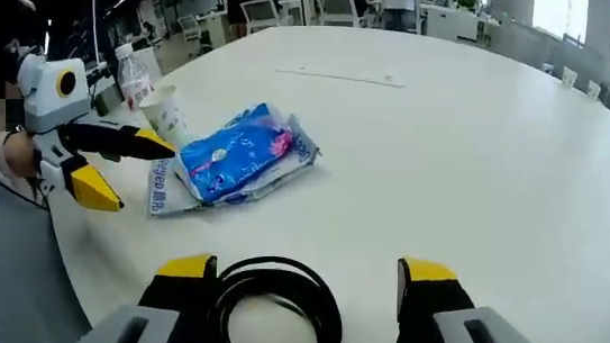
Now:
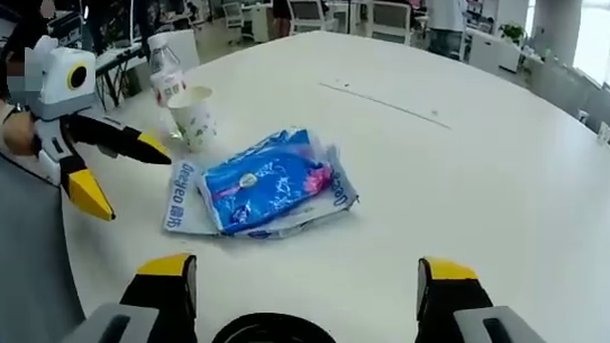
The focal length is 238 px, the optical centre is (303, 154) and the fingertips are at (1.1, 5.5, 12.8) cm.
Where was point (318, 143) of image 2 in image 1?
[278, 113]
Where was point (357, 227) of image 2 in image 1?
[325, 180]
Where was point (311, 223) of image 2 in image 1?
[281, 180]
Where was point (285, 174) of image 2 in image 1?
[252, 144]
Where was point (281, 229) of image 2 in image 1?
[254, 190]
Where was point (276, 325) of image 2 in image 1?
[263, 274]
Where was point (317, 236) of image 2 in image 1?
[288, 193]
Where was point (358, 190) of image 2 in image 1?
[319, 145]
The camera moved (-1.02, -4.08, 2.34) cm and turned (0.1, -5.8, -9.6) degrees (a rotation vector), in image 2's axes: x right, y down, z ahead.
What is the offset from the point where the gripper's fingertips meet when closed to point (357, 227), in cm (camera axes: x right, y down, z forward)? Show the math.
In image 1: (325, 180)
Lens distortion: too large to triangulate
Estimated depth ≈ 22.8 cm
Right of the camera ≈ 5.5 cm
Down from the camera ≈ 7.4 cm
From the fingertips = (right, down, depth) − fingertips = (5.5, 7.4, 22.8) − (1.1, 5.5, 12.8) = (4.4, 1.9, 10.0) cm
Between the fingers? no
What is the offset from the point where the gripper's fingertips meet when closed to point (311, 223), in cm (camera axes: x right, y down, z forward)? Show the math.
In image 1: (281, 180)
Lens distortion: small
With the camera's turn undone = (281, 180) rotated by (-0.1, 5.8, 9.6) degrees = (301, 178)
Parallax in y = 178 − 223 = -45 px
Pixels from centre = 178 − 154 = 24 px
Depth = (focal length × move down − pixels from centre × move ahead) / parallax = (238 × (-4.08) − 24 × 2.34) / (-45) = (-971.04 − 56.16) / (-45) = -1027.2 / (-45) = 22.8 cm
Right of the camera ≈ 0.8 cm
Down from the camera ≈ 6.8 cm
From the fingertips = (right, down, depth) − fingertips = (0.8, 6.8, 22.8) − (1.1, 5.5, 12.8) = (-0.3, 1.3, 10.0) cm
Between the fingers? no
